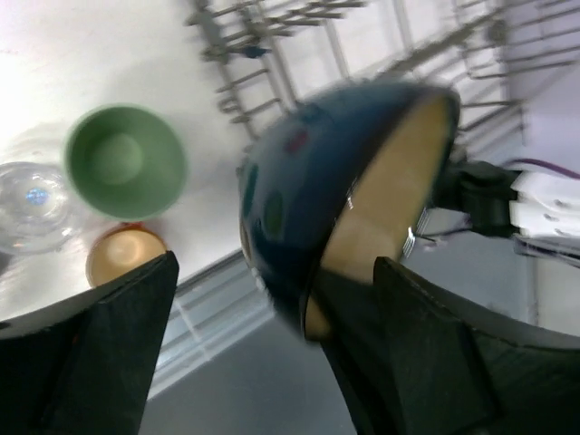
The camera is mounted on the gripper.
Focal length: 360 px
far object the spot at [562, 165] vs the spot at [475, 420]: the spot at [562, 165]
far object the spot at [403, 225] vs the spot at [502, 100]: the spot at [502, 100]
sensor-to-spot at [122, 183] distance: 33cm
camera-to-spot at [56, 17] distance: 28cm
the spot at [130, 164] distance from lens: 33cm
